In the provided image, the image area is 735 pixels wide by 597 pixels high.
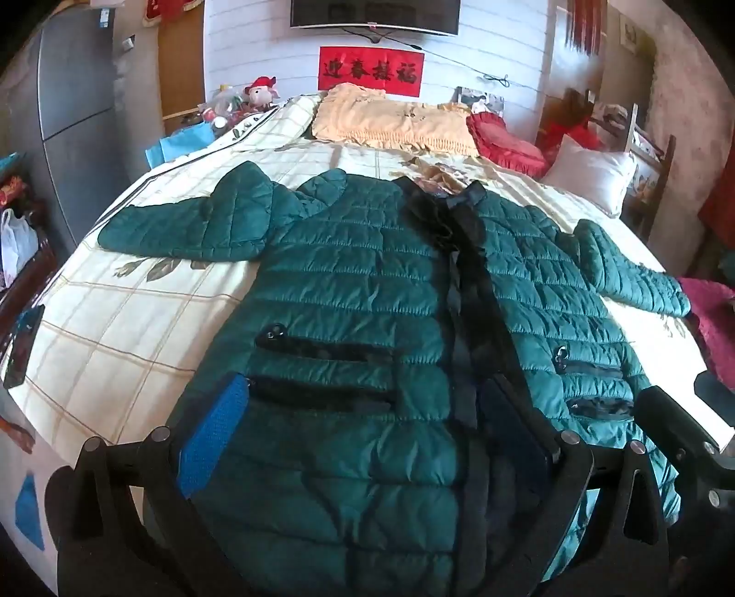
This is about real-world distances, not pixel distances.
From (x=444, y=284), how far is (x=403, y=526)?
0.721 ft

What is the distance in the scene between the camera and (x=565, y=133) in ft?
2.921

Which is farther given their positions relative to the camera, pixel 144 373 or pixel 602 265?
pixel 602 265

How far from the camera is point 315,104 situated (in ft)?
3.232

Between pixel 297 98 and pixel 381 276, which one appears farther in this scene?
pixel 297 98

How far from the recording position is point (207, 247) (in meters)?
0.326

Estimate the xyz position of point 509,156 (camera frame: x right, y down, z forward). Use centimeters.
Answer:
(57.5, -56.9, 90.2)

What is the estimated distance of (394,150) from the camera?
73.4 cm

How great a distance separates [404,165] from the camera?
2.117ft

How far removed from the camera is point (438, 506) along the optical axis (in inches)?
5.04

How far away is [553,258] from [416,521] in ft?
1.239

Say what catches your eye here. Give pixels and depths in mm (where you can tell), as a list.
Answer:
- red cushion (506, 143): 918 mm
- yellow pillow (391, 120): 946 mm
- white pillow (593, 170)
- dark green quilted jacket (359, 285): 271 mm
- dark phone (23, 345)
- cream checked sheet (138, 331): 244 mm

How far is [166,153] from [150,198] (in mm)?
548

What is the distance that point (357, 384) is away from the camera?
0.643 feet

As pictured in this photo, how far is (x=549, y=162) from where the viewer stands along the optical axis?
955 mm

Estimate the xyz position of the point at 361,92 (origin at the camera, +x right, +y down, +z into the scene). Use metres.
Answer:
(-0.009, -0.918, 1.001)

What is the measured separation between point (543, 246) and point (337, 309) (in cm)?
32.3

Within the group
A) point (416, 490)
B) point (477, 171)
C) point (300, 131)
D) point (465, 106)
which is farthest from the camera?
point (465, 106)
